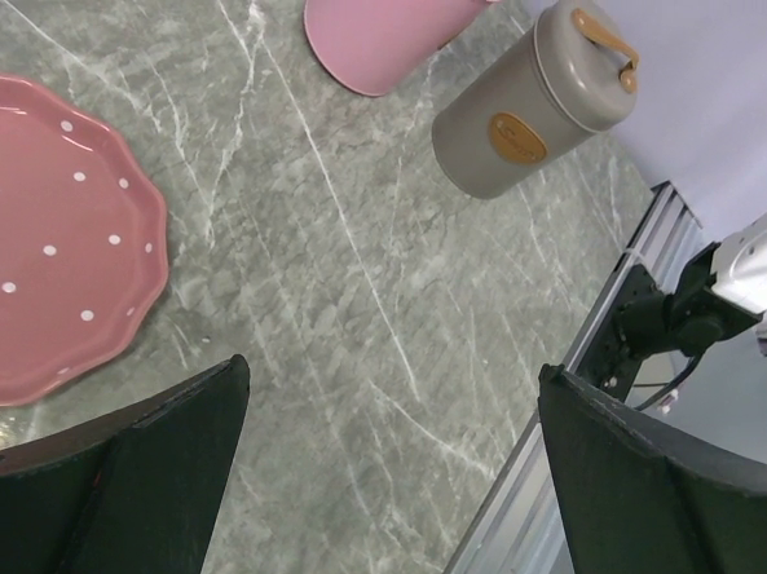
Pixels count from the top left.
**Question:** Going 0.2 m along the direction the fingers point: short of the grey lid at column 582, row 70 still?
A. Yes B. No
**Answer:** A.

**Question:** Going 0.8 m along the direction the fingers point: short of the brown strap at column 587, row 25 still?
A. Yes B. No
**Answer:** B.

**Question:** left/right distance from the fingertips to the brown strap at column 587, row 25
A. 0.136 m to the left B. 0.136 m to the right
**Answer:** B.

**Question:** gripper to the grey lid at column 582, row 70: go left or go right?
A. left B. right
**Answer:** B.

